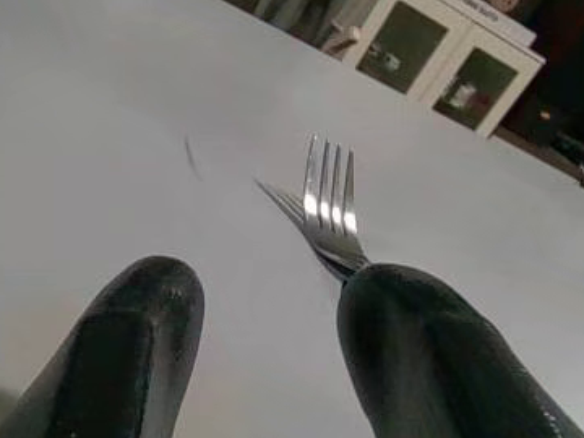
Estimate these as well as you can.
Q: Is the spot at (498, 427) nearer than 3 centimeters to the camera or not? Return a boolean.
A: false
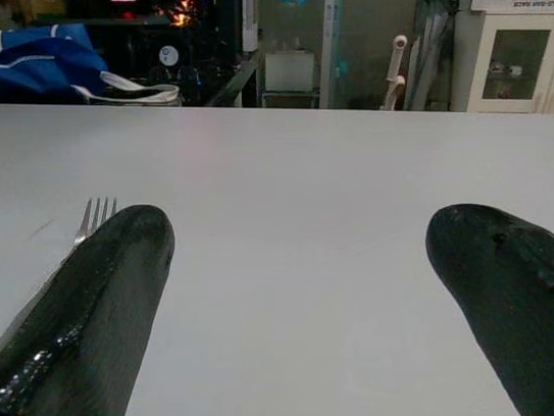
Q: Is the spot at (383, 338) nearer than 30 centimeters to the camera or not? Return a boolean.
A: true
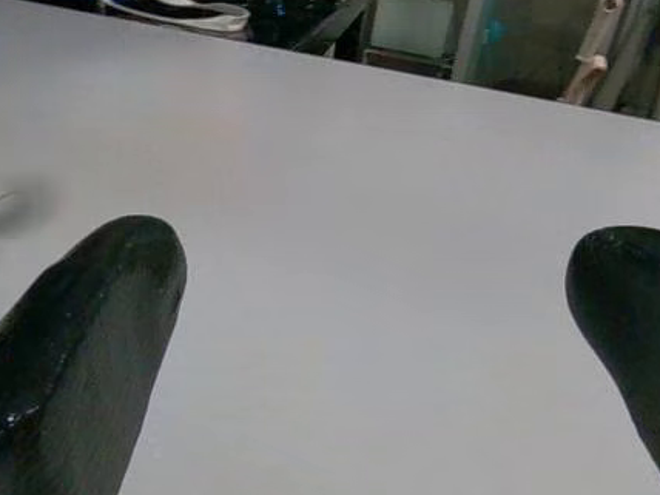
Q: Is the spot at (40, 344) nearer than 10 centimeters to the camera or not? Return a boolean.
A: true
